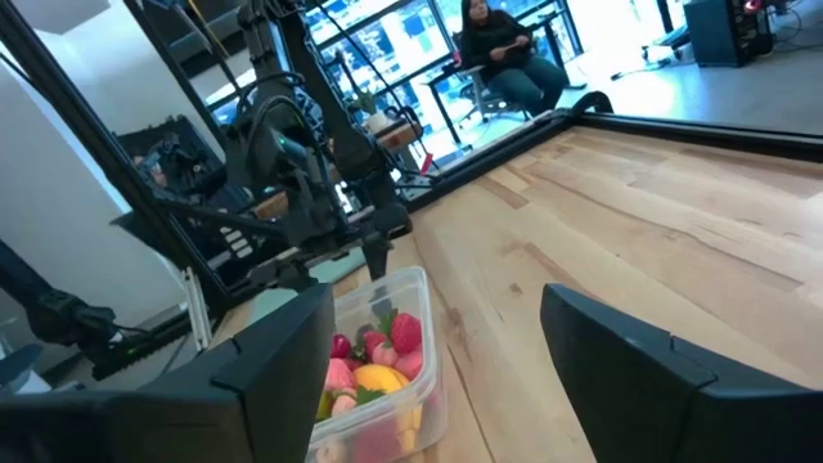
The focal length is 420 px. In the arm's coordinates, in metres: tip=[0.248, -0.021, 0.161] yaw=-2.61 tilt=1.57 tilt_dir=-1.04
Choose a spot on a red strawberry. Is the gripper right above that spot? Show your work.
Red strawberry: at (406, 329)
Going straight down, the gripper lands: below the image
Offset right in the image ≈ -0.080 m
Offset up in the image ≈ 0.212 m
Image right, in the arm's axes = (cos(yaw), sin(yaw)) = (cos(-2.61), sin(-2.61)) = (-0.862, -0.507)
Image up, in the arm's axes = (-sin(yaw), cos(yaw)) = (0.507, -0.862)
Move = offset right * image right + offset up * image up = -0.080 * (-0.862, -0.507) + 0.212 * (0.507, -0.862) = (0.176, -0.142) m
Target = tip + move = (0.248, -0.021) + (0.176, -0.142) = (0.424, -0.163) m
Distance to move = sqrt(0.176^2 + (-0.142)^2) = 0.226 m
Lined up (within 0.02 m)? 0.226 >= 0.02, so no
